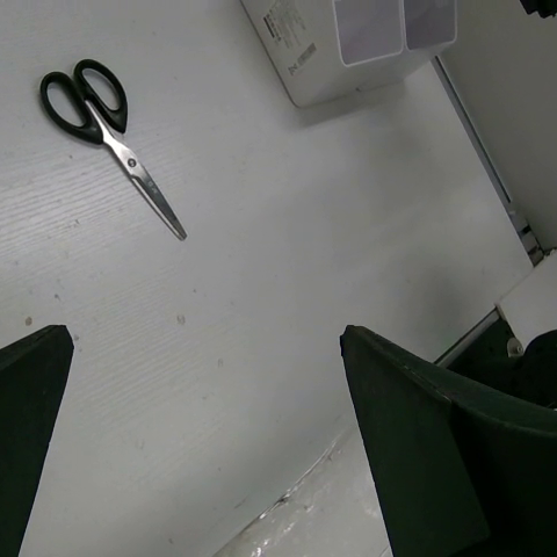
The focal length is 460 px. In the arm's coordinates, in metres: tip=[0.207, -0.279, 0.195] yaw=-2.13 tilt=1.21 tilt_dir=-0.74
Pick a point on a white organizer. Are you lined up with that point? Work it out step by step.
White organizer: pixel (332, 49)
Where the gripper would land if it went straight down: (97, 377)
Gap right in the image ~ 0.162 m
Gap up in the image ~ 0.275 m
Image right, in the arm's axes = (cos(yaw), sin(yaw)) = (cos(-2.13), sin(-2.13)) = (-0.531, -0.848)
Image up, in the arm's axes = (-sin(yaw), cos(yaw)) = (0.848, -0.531)
Move = gap right * image right + gap up * image up = 0.162 * (-0.531, -0.848) + 0.275 * (0.848, -0.531) = (0.147, -0.283) m
Goal = tip + move = (0.207, -0.279) + (0.147, -0.283) = (0.354, -0.562) m
Distance to move = sqrt(0.147**2 + (-0.283)**2) = 0.319 m
Lined up (within 0.02 m)? 0.319 >= 0.02, so no
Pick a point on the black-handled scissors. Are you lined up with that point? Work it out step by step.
Black-handled scissors: pixel (100, 118)
Where the gripper would land if it went straight down: (97, 377)
Gap right in the image ~ -0.015 m
Gap up in the image ~ 0.194 m
Image right, in the arm's axes = (cos(yaw), sin(yaw)) = (cos(-2.13), sin(-2.13)) = (-0.531, -0.848)
Image up, in the arm's axes = (-sin(yaw), cos(yaw)) = (0.848, -0.531)
Move = gap right * image right + gap up * image up = -0.015 * (-0.531, -0.848) + 0.194 * (0.848, -0.531) = (0.172, -0.090) m
Goal = tip + move = (0.207, -0.279) + (0.172, -0.090) = (0.379, -0.369) m
Distance to move = sqrt(0.172**2 + (-0.090)**2) = 0.194 m
Lined up (within 0.02 m)? 0.194 >= 0.02, so no
